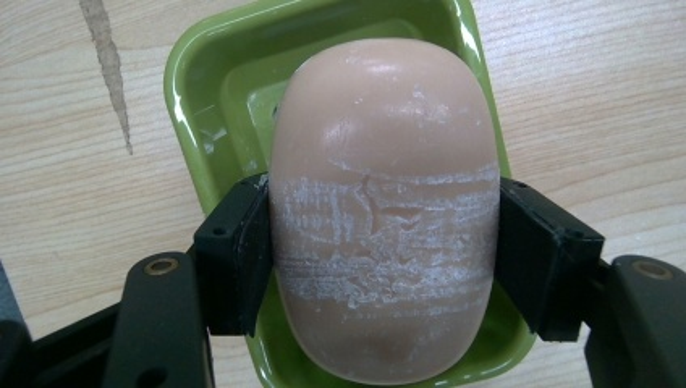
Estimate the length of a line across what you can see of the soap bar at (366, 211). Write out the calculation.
Actual size ≈ 5.1 cm
Edge pixels: (271, 211), (497, 211)
Size in the image = 497 - 271 = 226 px
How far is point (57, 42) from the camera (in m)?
0.138
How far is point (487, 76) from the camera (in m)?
0.098
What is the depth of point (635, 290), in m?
0.059
